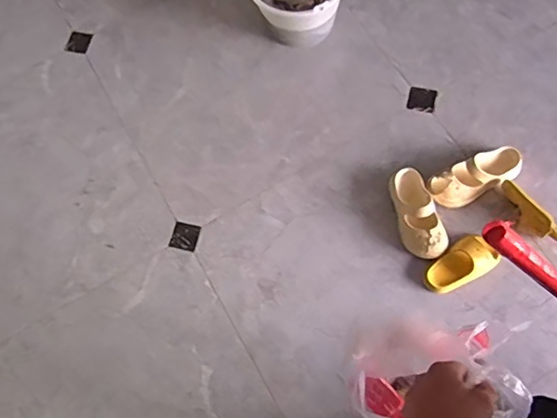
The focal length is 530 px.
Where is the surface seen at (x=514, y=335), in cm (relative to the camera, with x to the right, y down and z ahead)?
(62.9, 33.7, 139.5)

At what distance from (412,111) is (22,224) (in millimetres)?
1255

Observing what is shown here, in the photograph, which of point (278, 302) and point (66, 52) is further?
point (66, 52)

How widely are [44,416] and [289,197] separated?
0.913m

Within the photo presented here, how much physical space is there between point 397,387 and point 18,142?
146.1cm

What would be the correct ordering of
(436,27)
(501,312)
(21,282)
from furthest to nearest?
(436,27)
(21,282)
(501,312)

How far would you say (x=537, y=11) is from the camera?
1.765 metres

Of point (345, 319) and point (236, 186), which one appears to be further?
point (236, 186)

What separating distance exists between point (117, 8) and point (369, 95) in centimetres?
91.6

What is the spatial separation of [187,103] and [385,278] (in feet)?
2.748

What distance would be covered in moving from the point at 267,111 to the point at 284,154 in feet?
0.547

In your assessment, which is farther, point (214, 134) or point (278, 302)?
point (214, 134)

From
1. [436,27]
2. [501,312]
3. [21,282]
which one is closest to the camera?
[501,312]

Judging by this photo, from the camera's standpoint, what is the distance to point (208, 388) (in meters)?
1.403

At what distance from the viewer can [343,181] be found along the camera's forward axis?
1569 millimetres

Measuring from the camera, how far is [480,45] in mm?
1710

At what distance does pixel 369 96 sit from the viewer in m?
1.652

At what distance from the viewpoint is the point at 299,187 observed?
1589mm

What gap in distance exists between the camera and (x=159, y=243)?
1545mm

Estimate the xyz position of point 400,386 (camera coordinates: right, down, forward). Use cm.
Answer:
(20.2, 29.6, 86.3)

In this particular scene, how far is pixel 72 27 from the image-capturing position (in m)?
1.859

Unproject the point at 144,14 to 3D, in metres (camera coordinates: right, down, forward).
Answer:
(-0.457, -0.659, 1.843)

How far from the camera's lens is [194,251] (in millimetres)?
1523
